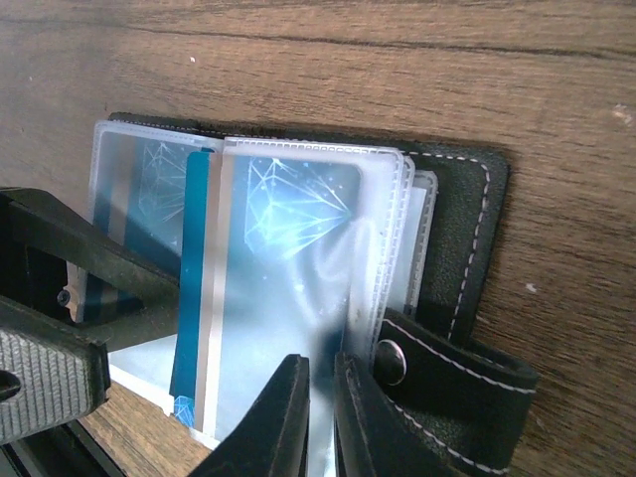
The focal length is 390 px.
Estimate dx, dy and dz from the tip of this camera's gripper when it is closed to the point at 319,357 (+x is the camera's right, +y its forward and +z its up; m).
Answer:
(-0.001, 0.000, 0.005)

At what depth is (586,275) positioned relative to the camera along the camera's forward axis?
0.075m

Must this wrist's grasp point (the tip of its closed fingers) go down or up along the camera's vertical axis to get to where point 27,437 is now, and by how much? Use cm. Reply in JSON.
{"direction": "down", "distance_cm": 7.8}

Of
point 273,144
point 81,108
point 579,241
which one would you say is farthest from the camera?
point 81,108

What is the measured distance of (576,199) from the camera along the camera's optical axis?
7.6 centimetres

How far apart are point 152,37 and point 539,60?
0.457 ft

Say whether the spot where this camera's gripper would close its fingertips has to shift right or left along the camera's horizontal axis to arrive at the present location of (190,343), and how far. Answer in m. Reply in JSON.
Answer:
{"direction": "left", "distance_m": 0.040}

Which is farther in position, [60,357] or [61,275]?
[61,275]

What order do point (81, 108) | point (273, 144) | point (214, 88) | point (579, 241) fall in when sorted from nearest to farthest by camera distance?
point (579, 241)
point (273, 144)
point (214, 88)
point (81, 108)

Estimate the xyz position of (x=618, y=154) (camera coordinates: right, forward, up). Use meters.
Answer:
(0.057, 0.072, 0.016)

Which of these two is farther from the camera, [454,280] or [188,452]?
[188,452]

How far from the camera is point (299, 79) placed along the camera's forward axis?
4.45 inches

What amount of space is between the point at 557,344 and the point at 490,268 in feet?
0.064

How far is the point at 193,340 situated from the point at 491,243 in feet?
0.287

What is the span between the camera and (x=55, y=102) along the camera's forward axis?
0.645 ft

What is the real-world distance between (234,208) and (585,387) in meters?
0.089

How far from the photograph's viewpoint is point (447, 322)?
8.6 centimetres

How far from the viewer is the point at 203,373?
0.381 ft

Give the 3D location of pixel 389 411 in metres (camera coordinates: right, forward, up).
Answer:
(0.012, 0.065, -0.029)

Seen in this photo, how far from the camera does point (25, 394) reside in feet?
0.267

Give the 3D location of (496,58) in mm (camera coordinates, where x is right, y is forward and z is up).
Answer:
(39, 84, 39)

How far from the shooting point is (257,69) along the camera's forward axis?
12.2 cm

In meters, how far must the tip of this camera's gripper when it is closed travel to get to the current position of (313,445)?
0.017

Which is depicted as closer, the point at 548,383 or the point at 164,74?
the point at 548,383

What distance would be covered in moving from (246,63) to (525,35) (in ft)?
0.264

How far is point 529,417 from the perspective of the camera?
81mm
